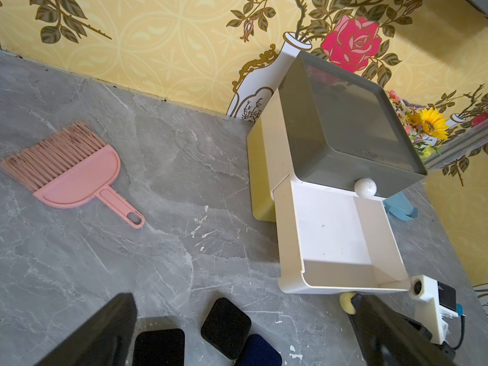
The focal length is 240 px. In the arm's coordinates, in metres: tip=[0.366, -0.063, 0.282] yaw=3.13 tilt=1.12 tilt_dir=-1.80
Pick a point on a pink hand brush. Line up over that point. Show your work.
Pink hand brush: pixel (74, 174)
Spot straight below the gripper: (157, 334)
Offset right in the image: about -0.155 m
Offset up in the image: about 0.186 m
Image right, in the arm's axes = (cos(yaw), sin(yaw)) = (cos(3.13), sin(3.13)) = (-1.000, 0.012)
Image up, in the arm's axes = (-sin(yaw), cos(yaw)) = (-0.012, -1.000)
Move = offset right * image right + offset up * image up = -0.155 * (-1.000, 0.012) + 0.186 * (-0.012, -1.000) = (0.153, -0.188) m
Goal = tip + move = (0.366, -0.063) + (0.153, -0.188) = (0.519, -0.251) m
Distance to move = sqrt(0.153^2 + (-0.188)^2) = 0.242 m
Lined up already (within 0.02 m)? 0.242 >= 0.02, so no
